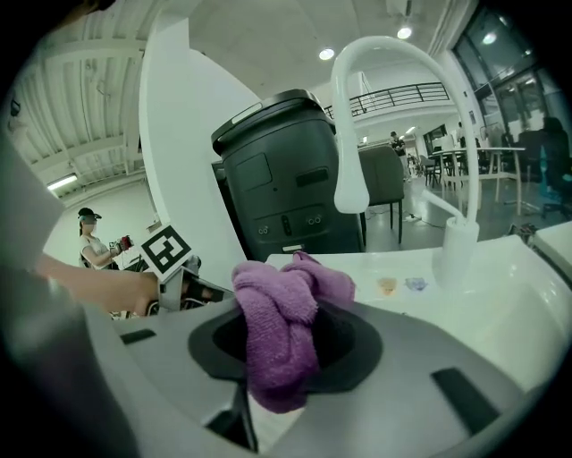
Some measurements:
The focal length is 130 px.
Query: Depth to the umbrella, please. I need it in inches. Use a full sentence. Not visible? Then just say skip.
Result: skip
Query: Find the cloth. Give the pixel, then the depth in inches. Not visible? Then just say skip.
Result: [281, 313], 3.1 in
